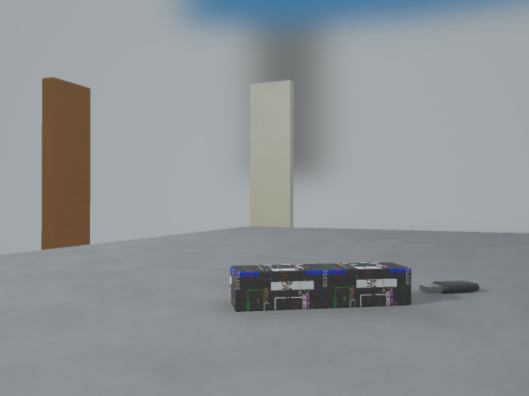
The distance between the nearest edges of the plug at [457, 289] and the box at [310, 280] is 28 millimetres.
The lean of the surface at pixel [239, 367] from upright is 90 degrees.
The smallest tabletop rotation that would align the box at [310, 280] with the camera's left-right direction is 10 degrees.
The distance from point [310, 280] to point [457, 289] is 121 millimetres.
